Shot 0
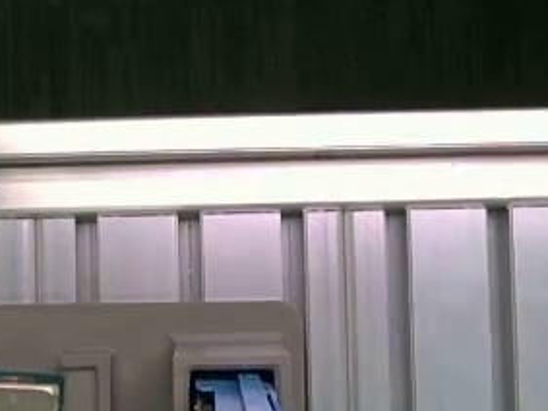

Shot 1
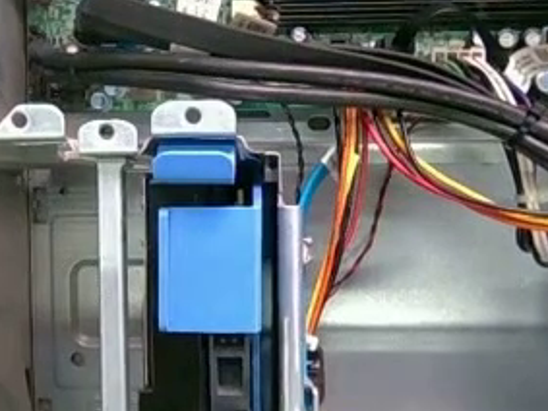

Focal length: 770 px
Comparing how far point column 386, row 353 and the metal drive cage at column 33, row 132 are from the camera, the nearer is the metal drive cage at column 33, row 132.
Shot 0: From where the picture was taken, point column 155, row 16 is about 111.4 centimetres away.
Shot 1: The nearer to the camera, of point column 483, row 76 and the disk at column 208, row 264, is the disk at column 208, row 264.
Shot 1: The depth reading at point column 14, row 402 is 27.6 centimetres.
